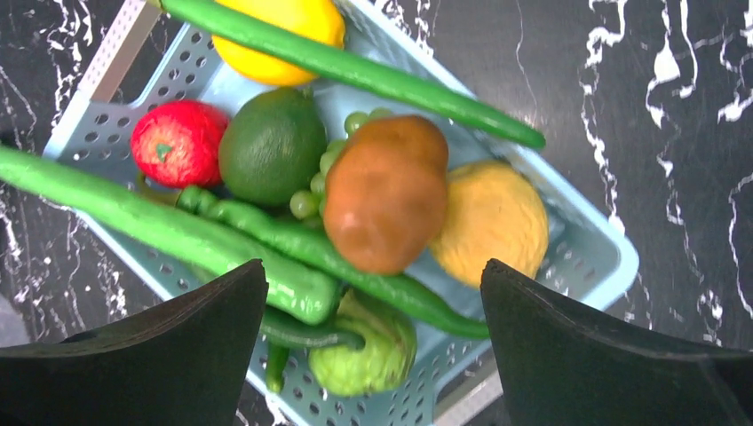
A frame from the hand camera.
gripper opening for the food near [178, 130]	5.3 cm
viewer distance to the food near [178, 130]	24.6 cm
measured depth of the long green pod near [192, 239]	22.3 cm
